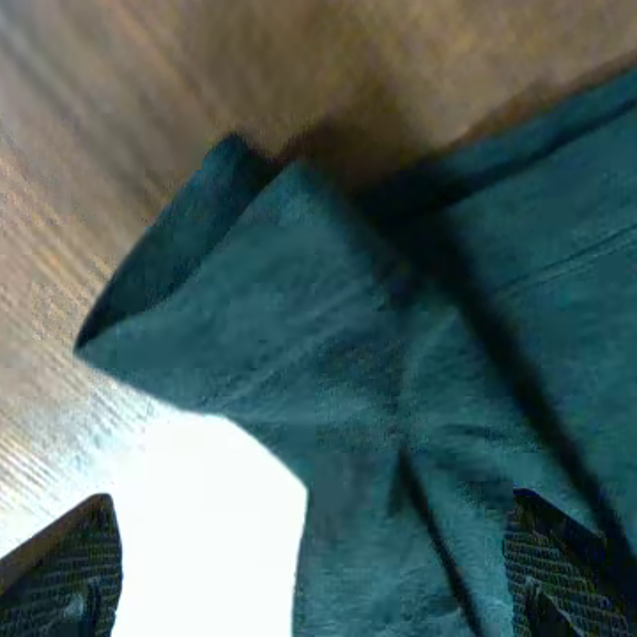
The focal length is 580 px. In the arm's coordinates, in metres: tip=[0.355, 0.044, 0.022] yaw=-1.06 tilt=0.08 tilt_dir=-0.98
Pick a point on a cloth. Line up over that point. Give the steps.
Cloth: at (262, 303)
Going straight down, the gripper lands at: (302, 425)
Gap right in the image ≈ -0.007 m
Gap up in the image ≈ 0.030 m
Image right, in the arm's axes = (cos(yaw), sin(yaw)) = (cos(-1.06), sin(-1.06)) = (0.489, -0.872)
Image up, in the arm's axes = (-sin(yaw), cos(yaw)) = (0.872, 0.489)
Move = gap right * image right + gap up * image up = -0.007 * (0.489, -0.872) + 0.030 * (0.872, 0.489) = (0.023, 0.021) m
New position = tip + move = (0.355, 0.044) + (0.023, 0.021) = (0.378, 0.065) m
Length of the move = sqrt(0.023^2 + 0.021^2) = 0.031 m
Already lined up (within 0.02 m)? 0.031 >= 0.02, so no
